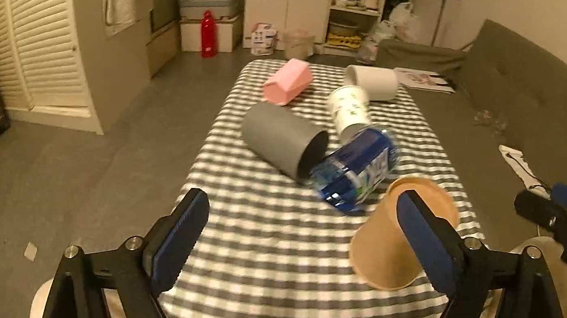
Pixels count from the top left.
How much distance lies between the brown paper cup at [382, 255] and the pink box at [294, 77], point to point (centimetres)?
approx. 33.4 centimetres

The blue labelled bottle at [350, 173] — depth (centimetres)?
approx. 24.2 centimetres

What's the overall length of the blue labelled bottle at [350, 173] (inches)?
approx. 4.3 inches

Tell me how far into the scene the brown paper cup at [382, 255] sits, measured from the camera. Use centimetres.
approx. 18.1 centimetres

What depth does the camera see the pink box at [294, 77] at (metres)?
approx. 0.441 metres

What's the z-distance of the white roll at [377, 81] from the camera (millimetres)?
approx. 467 millimetres

